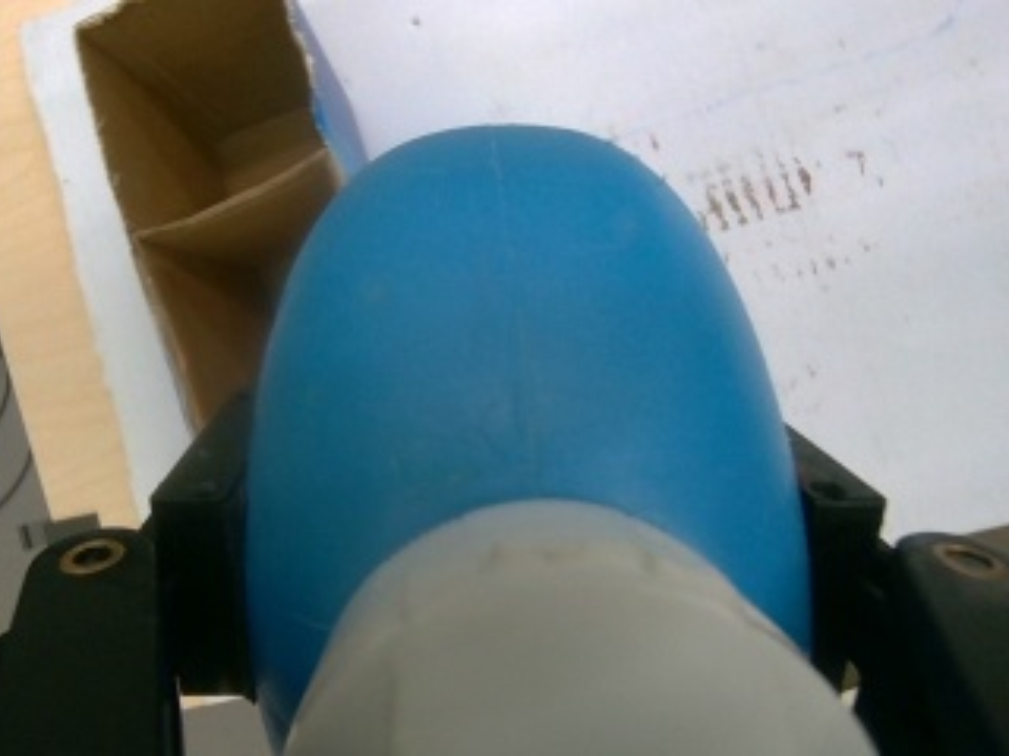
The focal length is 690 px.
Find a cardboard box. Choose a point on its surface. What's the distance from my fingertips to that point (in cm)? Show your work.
Where the fingertips would meet: pixel (475, 424), depth ≈ 11.4 cm
Cardboard box: pixel (219, 162), depth ≈ 45.9 cm
Forward = object depth − fingertip depth = 45.9 − 11.4 = 34.5 cm
Right of the fingertips ≈ -14.3 cm
Down from the fingertips ≈ -15.4 cm
Straight-line distance = √(forward² + right² + down²) = √(34.5² + (-14.3)² + (-15.4)²) = 40.4 cm
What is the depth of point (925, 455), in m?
0.422
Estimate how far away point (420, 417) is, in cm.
7.1
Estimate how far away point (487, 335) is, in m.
0.073
